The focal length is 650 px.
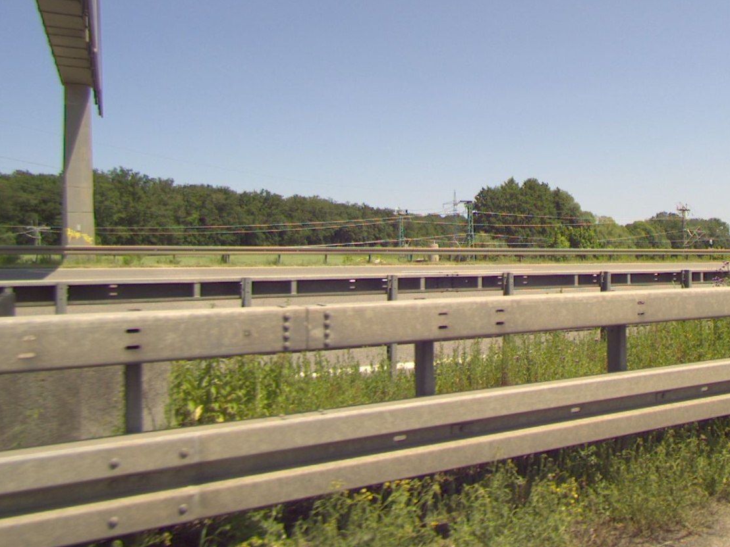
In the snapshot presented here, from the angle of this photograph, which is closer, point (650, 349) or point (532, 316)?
point (532, 316)

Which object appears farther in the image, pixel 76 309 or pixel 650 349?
pixel 650 349

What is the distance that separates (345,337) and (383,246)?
26093 millimetres

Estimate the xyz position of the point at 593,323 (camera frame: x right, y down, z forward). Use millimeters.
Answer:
(1350, 288, 3689)

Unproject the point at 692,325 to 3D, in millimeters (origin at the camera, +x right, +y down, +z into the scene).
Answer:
(2850, 445, 5336)

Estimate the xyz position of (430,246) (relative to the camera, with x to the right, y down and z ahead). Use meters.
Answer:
(3.08, -1.20, 29.82)

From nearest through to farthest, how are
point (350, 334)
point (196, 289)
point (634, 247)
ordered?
point (350, 334) → point (196, 289) → point (634, 247)

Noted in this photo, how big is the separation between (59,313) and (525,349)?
3.97 metres

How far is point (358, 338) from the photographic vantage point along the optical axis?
2953mm

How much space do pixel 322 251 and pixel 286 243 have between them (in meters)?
1.71

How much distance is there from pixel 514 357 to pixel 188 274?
9.30 feet

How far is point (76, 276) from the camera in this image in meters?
5.32

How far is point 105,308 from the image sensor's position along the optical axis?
2795 millimetres

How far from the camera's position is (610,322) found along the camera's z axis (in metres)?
3.75

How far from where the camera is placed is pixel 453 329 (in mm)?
3142

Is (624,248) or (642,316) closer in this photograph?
(642,316)

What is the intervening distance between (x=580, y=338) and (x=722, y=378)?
200cm

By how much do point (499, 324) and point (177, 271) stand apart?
3.20 m

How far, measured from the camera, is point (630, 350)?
5.52 metres

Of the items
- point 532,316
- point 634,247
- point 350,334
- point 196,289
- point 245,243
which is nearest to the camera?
point 350,334

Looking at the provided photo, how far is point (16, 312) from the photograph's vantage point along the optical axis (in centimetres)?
256

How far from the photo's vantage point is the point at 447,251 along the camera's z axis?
100 ft

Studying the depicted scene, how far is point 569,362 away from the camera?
516 centimetres
